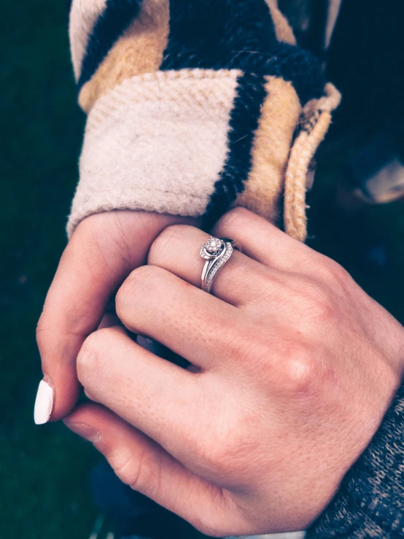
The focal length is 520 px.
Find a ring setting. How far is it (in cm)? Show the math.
Pixel: (215, 259)
Edge pixels: (202, 289), (224, 238)
Size in pixels = √((224 − 202)² + (289 − 238)²) = 56 px
Actual size ≈ 1.8 cm
Distance = focal length × actual size / size in pixels = 520 × 1.8 / 56 = 16.7 cm
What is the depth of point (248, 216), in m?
0.182
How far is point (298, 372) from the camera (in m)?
0.154
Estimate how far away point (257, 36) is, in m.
0.173
